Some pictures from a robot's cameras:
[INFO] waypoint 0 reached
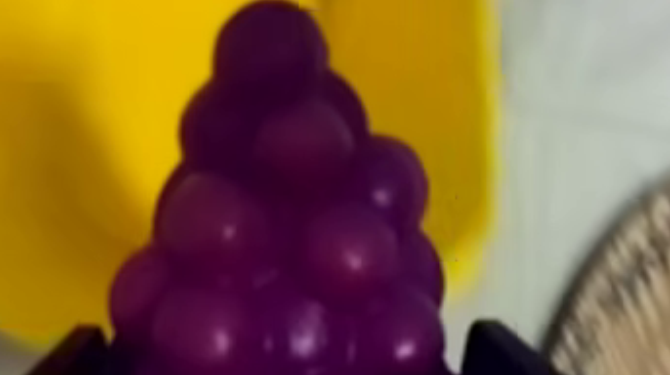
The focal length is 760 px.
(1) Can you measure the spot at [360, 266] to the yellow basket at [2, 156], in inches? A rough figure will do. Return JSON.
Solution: {"estimate_in": 9}
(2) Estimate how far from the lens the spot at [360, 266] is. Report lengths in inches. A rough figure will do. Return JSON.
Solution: {"estimate_in": 4}
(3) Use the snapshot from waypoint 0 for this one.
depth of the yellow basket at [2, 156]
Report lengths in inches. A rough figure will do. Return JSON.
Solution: {"estimate_in": 11}
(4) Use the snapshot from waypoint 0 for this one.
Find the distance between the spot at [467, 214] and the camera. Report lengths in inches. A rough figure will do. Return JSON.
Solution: {"estimate_in": 9}
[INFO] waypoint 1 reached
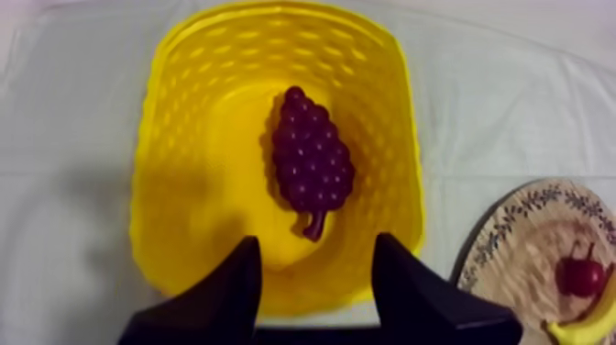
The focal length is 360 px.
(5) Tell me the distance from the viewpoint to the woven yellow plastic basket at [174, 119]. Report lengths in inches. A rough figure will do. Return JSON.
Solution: {"estimate_in": 11}
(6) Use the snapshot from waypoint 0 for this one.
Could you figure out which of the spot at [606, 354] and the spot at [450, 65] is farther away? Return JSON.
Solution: {"estimate": "spot at [606, 354]"}
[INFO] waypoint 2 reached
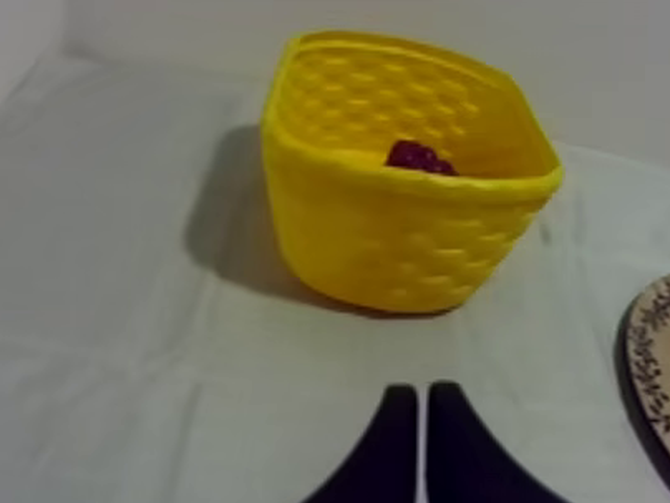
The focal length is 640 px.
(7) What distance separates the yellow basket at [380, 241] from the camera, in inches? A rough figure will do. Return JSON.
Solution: {"estimate_in": 15}
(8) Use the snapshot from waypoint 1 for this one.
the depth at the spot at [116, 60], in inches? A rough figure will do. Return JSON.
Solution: {"estimate_in": 14}
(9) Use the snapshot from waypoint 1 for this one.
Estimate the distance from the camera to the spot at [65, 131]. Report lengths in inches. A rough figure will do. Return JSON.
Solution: {"estimate_in": 13}
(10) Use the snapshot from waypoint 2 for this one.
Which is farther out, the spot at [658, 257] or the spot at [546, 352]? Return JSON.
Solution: {"estimate": "spot at [658, 257]"}
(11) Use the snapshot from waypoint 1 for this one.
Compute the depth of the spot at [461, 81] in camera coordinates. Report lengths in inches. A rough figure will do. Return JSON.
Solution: {"estimate_in": 15}
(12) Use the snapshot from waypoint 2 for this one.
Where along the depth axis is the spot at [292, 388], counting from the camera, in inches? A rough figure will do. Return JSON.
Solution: {"estimate_in": 14}
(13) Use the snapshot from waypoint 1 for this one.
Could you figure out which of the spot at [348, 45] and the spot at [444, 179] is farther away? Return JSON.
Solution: {"estimate": "spot at [444, 179]"}
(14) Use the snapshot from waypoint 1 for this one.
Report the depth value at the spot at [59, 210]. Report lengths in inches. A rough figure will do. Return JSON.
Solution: {"estimate_in": 12}
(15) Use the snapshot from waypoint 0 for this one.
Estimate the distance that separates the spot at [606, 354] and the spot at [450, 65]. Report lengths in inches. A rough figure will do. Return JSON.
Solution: {"estimate_in": 7}
